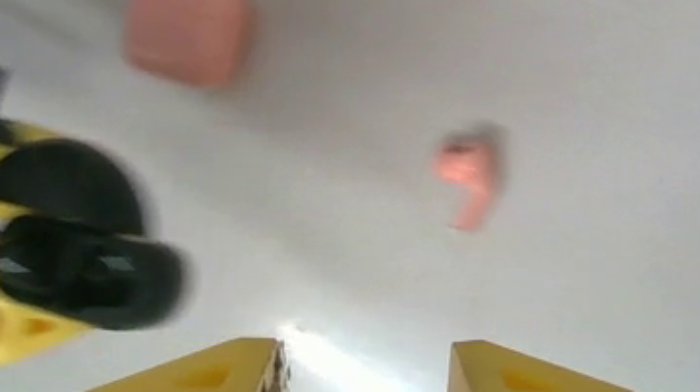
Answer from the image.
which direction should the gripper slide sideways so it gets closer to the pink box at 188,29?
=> left
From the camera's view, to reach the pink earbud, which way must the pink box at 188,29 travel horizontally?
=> right
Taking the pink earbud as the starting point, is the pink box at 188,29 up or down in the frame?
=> up
